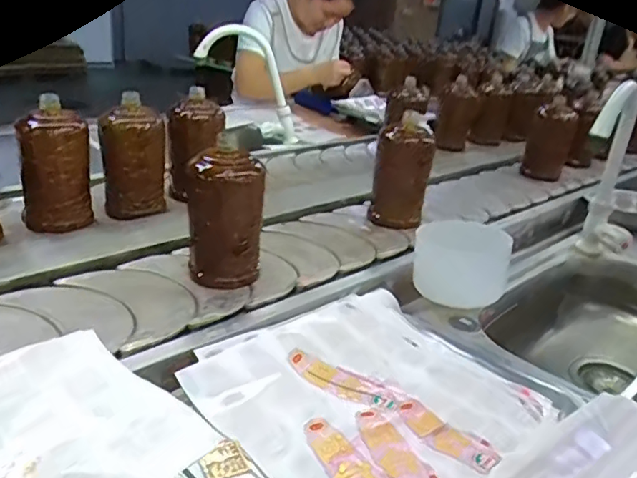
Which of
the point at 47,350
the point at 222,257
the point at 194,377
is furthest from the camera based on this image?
the point at 222,257

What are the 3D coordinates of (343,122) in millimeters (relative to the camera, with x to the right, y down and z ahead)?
(79, -360, 1775)

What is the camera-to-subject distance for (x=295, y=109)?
1.89 meters

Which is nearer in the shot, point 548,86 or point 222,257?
point 222,257

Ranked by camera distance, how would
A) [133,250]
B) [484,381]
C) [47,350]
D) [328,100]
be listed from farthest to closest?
1. [328,100]
2. [133,250]
3. [484,381]
4. [47,350]

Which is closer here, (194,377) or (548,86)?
(194,377)

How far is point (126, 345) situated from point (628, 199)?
44.95 inches

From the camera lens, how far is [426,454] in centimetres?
49.2

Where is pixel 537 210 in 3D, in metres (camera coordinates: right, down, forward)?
(0.426, -0.055, 1.114)

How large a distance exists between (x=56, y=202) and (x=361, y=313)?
0.45 m

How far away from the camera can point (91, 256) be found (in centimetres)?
73.2

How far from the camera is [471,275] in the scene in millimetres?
755

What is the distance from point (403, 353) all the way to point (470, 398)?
0.315ft

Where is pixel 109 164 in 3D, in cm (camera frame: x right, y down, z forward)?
(-30.6, -10.8, 83.7)

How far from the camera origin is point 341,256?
0.83 m

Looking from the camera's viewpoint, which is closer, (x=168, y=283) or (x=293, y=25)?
(x=168, y=283)

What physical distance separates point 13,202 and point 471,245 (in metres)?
0.67

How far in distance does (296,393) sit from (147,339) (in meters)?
0.16

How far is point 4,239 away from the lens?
0.76 m

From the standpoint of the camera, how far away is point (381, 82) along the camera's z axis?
2644 mm

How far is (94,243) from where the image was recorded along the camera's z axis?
76.5 centimetres

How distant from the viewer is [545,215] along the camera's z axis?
3.745 feet

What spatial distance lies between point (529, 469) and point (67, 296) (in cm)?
50.6
